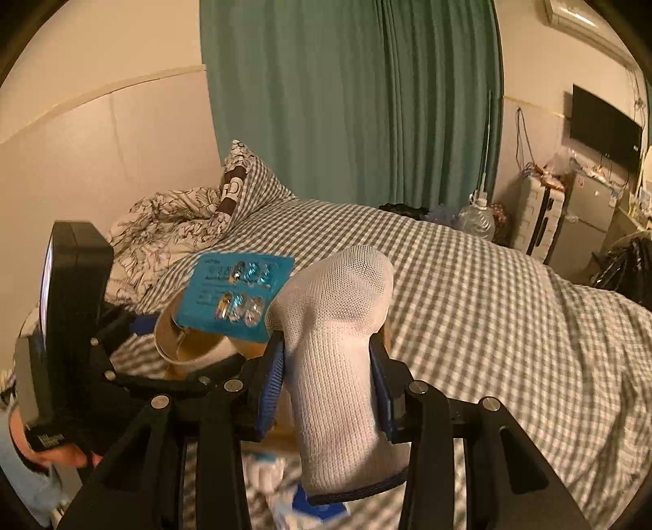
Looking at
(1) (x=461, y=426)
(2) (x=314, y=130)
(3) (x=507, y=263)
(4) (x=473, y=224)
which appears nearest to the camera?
(1) (x=461, y=426)

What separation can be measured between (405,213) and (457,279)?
1822 mm

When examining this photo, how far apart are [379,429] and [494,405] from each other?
0.136ft

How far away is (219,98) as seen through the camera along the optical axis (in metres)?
0.655

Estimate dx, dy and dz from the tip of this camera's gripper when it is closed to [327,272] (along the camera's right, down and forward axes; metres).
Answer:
(-0.001, -0.037, 0.003)

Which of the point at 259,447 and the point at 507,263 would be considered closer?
the point at 259,447

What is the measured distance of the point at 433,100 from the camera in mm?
1506

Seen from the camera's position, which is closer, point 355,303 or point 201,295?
point 355,303

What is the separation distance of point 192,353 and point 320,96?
1329 millimetres

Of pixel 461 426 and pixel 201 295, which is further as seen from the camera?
pixel 201 295

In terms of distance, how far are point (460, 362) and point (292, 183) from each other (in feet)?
3.608

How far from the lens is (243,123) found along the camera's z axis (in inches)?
32.29

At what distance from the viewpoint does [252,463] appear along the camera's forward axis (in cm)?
19.4

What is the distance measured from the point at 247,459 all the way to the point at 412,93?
227.5cm

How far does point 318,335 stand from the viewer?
0.106 meters

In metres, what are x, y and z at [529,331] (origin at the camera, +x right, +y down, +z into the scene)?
(0.316, 0.090, 0.287)

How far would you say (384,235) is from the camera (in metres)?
0.516

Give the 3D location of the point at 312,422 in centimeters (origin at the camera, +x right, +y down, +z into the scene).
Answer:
(-0.5, 5.5, 8.1)

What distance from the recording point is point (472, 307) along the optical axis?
34.1 centimetres

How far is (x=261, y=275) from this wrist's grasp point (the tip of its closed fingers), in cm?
7.3

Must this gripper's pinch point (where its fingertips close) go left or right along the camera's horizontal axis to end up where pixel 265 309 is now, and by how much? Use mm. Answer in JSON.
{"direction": "left", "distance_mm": 41}

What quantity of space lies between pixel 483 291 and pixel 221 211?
54.7cm

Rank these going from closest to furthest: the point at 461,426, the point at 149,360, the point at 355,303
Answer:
the point at 461,426 < the point at 355,303 < the point at 149,360

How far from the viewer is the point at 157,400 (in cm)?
6.3

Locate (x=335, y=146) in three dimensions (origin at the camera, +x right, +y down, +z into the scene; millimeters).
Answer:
(54, -725, 1309)

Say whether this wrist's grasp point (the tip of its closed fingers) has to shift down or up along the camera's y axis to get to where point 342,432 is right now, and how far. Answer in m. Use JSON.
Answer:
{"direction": "down", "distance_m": 0.020}

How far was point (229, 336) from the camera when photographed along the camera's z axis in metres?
0.157
